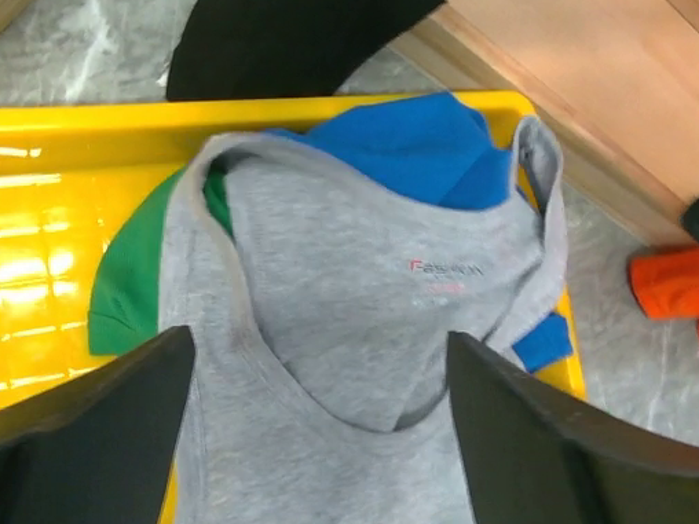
Tell me how much farther the gripper must advance to line up with the green garment near (123, 295). Approximately 7.9 cm
Could you tell me how far to the left or right the green garment near (123, 295) is from the fingers? Left by 10.2 cm
Is the blue garment near (414, 150) on the gripper's line, within 2.9 cm? Yes or no? No
Forward gap along the tool axis between gripper tips and the blue garment near (414, 150)? Approximately 14.3 cm
